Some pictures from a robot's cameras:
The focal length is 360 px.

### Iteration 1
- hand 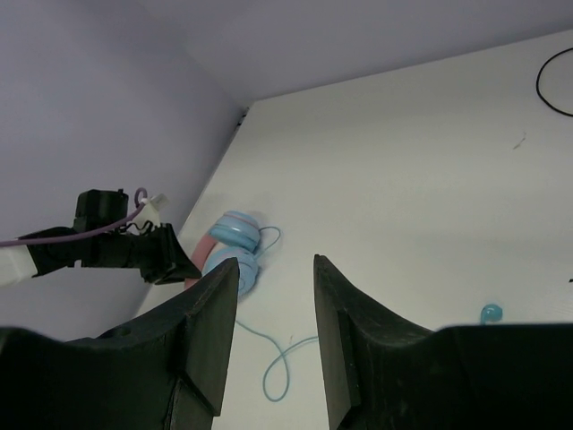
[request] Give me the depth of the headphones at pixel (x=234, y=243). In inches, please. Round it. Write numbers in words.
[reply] twenty-three inches
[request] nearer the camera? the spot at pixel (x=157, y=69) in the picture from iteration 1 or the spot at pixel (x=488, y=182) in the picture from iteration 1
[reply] the spot at pixel (x=488, y=182) in the picture from iteration 1
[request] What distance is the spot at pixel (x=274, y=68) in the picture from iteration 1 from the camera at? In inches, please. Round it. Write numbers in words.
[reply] thirty-one inches

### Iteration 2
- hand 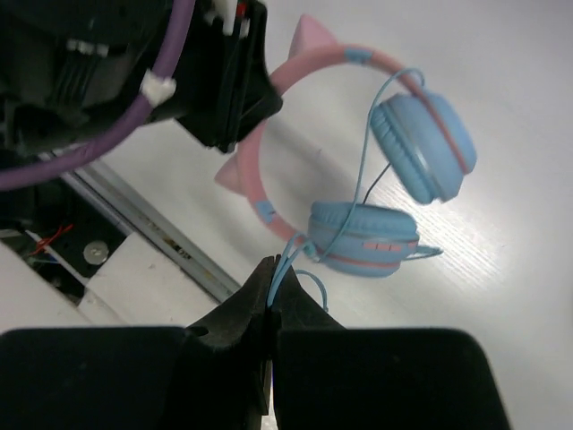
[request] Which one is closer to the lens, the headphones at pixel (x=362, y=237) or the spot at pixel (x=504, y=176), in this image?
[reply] the headphones at pixel (x=362, y=237)
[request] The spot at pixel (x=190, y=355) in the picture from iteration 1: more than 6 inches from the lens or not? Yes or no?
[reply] no
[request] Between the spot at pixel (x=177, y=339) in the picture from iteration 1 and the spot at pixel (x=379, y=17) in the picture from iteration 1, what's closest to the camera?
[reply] the spot at pixel (x=177, y=339) in the picture from iteration 1
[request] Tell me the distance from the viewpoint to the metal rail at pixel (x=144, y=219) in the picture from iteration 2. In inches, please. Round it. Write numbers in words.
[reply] seventeen inches
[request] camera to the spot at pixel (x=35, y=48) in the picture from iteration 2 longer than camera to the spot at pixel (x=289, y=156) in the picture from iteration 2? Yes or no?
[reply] no
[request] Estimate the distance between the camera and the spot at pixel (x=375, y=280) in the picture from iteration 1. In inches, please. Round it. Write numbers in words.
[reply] eighteen inches
